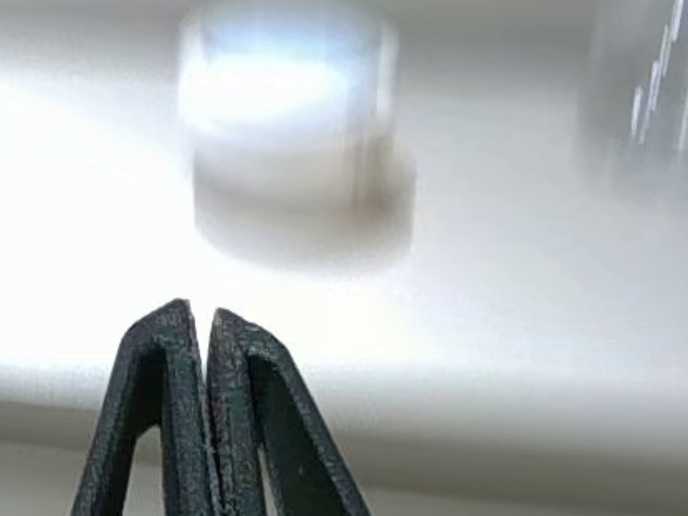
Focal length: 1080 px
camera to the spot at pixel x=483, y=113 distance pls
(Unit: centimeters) I'd estimate 50.9 cm.
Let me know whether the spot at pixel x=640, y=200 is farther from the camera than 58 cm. no
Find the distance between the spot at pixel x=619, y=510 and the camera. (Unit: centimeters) It's roughly 32.9 cm from the lens.
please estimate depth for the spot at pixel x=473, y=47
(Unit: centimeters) About 58.0 cm from the camera.
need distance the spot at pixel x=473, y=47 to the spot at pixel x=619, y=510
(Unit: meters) Around 0.308 m.
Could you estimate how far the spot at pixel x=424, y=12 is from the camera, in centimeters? It's 57.8 cm away.
